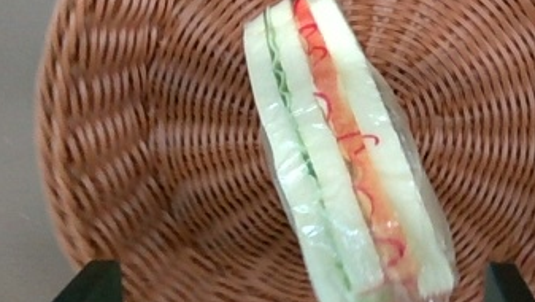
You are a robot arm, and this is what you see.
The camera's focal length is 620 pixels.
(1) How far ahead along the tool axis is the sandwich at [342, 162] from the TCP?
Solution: 0.079 m.
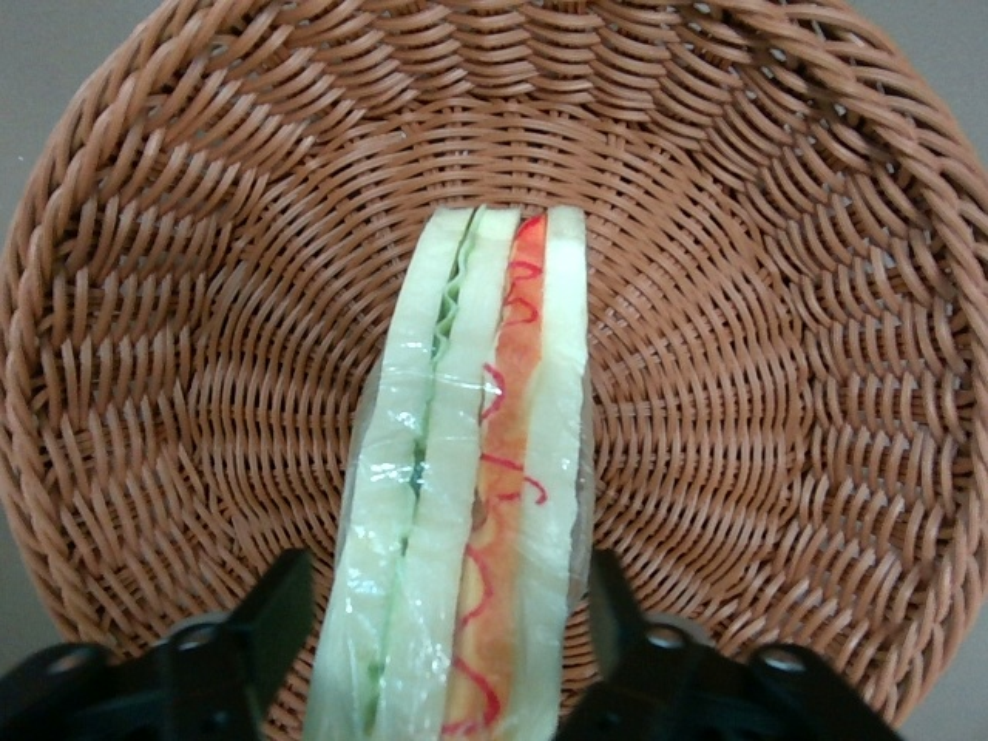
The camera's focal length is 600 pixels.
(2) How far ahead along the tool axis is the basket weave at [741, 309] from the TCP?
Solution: 0.051 m.
